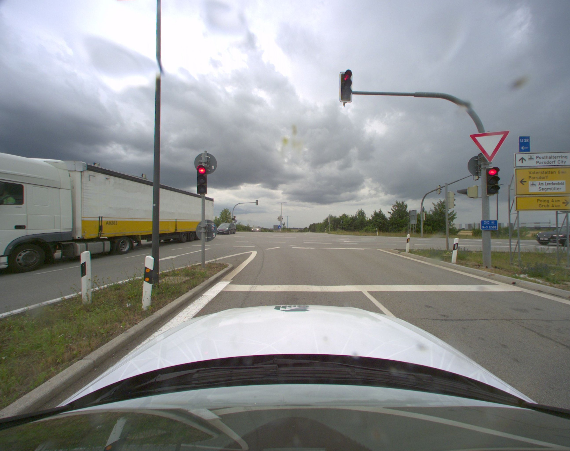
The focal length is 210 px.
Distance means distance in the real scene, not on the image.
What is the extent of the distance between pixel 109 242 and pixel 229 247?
19.6ft

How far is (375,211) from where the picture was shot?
44.9 meters

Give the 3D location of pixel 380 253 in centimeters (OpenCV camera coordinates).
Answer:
(497, 154, 1154)

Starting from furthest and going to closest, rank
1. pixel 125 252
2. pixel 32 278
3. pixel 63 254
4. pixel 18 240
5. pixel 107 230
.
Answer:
pixel 125 252 → pixel 107 230 → pixel 63 254 → pixel 18 240 → pixel 32 278

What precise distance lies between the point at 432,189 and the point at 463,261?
21.8 m

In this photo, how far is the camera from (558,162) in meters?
8.40

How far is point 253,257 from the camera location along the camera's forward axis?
9.84m

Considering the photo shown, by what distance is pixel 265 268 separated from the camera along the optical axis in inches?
296

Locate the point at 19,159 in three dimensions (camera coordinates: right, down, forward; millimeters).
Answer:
(-9389, -2237, 7429)

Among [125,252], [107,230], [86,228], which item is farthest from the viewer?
[125,252]

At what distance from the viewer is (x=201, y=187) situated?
684 cm

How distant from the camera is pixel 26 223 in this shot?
276 inches

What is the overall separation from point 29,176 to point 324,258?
1106 cm

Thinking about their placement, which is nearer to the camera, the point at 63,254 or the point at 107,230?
the point at 63,254

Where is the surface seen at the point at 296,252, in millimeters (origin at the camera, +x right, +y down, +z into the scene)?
(400, 1542, 12024)

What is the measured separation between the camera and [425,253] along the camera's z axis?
36.8ft

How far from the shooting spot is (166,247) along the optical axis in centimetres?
1379

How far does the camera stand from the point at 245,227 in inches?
2382

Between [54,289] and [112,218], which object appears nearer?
[54,289]

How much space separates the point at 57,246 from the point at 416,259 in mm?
14315

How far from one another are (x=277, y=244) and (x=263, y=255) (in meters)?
5.50

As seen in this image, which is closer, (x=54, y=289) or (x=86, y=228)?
(x=54, y=289)

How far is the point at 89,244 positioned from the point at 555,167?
1942cm
